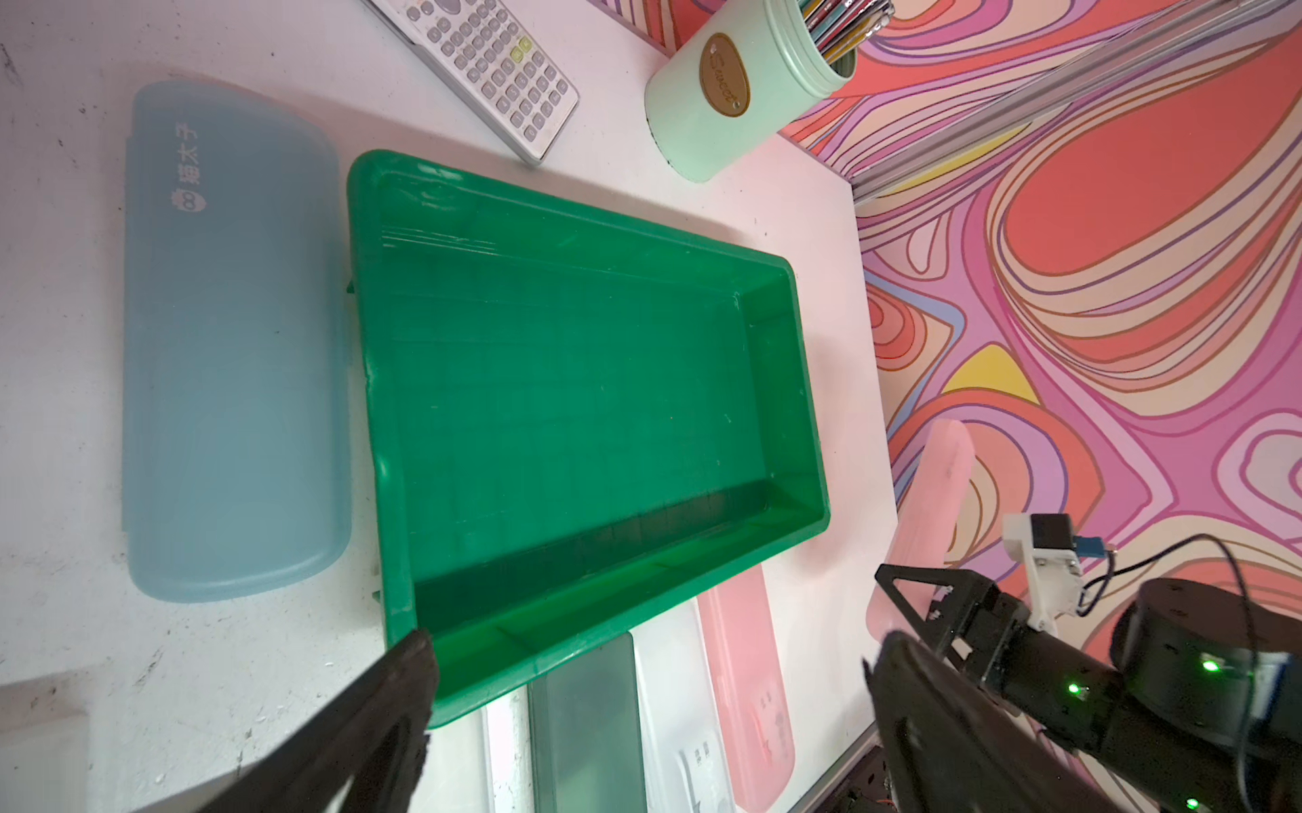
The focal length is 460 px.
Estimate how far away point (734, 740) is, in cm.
39.2
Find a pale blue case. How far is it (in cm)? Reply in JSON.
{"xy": [237, 512], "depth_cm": 19.5}
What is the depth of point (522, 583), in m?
0.287
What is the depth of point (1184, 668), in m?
0.252
